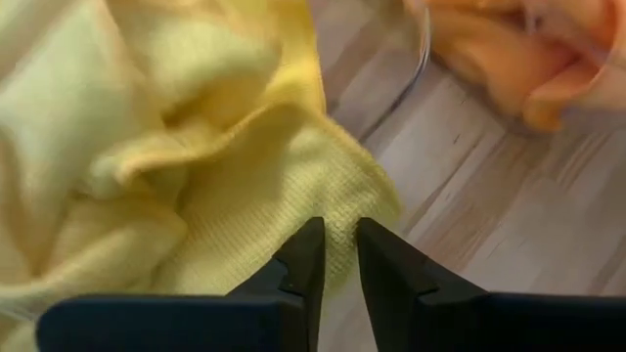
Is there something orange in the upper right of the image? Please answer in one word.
Yes
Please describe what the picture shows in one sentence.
A black gripper is positioned above a crumpled yellow cloth on a wooden surface, with orange material in what appears to be a clear container at the upper right.
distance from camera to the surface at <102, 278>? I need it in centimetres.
Depth: 10.0 cm.
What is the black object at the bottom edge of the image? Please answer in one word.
Gripper
